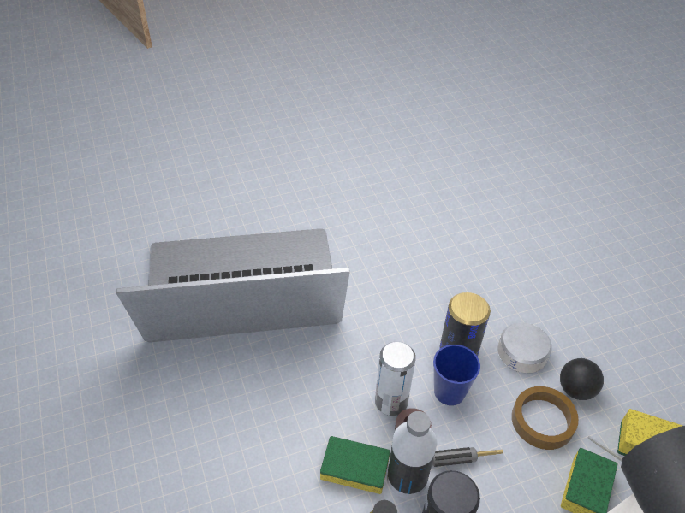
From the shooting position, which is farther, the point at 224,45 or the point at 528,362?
the point at 224,45

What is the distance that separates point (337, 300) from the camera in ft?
3.66

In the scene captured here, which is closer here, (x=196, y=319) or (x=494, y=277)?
(x=196, y=319)

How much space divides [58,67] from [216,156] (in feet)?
1.82

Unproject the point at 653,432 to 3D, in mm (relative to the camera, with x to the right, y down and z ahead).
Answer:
(467, 264, 1037)

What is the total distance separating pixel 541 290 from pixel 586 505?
1.384 ft

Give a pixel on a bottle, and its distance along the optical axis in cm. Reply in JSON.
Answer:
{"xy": [411, 456], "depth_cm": 91.2}

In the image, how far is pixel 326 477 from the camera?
1005 millimetres

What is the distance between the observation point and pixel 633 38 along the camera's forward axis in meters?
1.89

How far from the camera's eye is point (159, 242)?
4.324ft

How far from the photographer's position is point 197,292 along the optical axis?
101.7cm

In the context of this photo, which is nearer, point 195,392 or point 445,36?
point 195,392

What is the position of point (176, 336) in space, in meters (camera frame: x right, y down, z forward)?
(-0.280, 0.135, 1.167)

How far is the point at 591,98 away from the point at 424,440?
1.12 m

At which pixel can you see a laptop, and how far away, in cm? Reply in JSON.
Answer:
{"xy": [239, 294], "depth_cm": 104.2}

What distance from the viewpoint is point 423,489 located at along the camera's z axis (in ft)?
3.29

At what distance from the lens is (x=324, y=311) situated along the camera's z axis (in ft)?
3.78

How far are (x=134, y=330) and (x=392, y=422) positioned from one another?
471 mm

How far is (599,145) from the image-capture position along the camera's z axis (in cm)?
156.6
